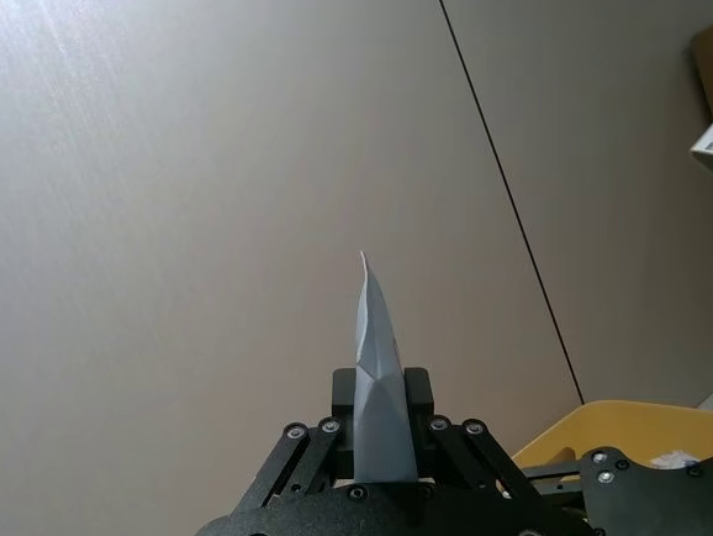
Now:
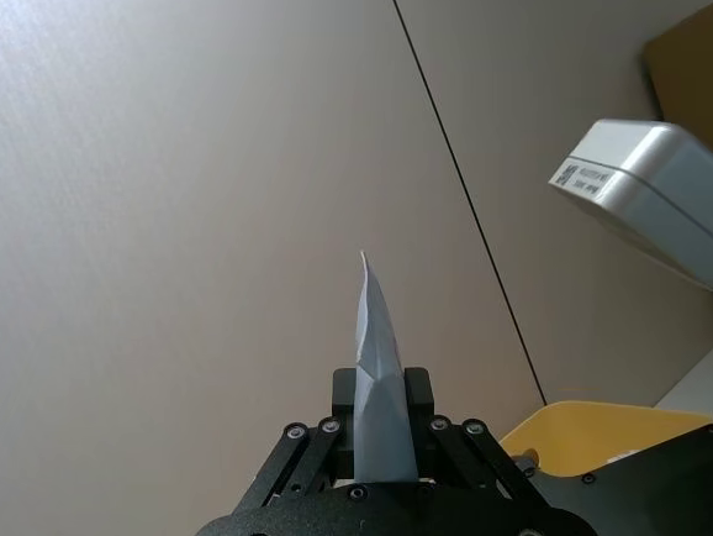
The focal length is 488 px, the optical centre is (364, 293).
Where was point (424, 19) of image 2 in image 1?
[468, 17]
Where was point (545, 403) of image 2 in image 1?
[583, 402]
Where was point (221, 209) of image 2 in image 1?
[270, 206]
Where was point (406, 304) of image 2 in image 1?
[447, 301]
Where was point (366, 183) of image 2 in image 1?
[410, 181]
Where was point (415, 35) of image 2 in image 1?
[458, 33]
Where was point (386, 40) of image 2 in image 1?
[430, 38]
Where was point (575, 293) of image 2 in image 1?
[615, 292]
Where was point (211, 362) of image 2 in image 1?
[260, 354]
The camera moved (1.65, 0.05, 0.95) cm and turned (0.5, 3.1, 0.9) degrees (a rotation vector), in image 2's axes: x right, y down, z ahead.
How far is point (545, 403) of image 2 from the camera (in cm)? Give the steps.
In image 1: (583, 402)
Lens distortion: small
Without the rotation = (583, 402) rotated by (-0.5, -3.1, -0.9) degrees = (554, 401)
Parallax in x = 554 − 545 = 9 px, too small to triangulate
Estimated depth ≈ 61.0 cm
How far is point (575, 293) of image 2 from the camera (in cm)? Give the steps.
In image 1: (615, 292)
Lens distortion: small
Without the rotation = (615, 292) rotated by (-0.5, -3.1, -0.9) degrees = (582, 293)
Parallax in x = 582 − 575 = 7 px, too small to triangulate
Estimated depth ≈ 65.2 cm
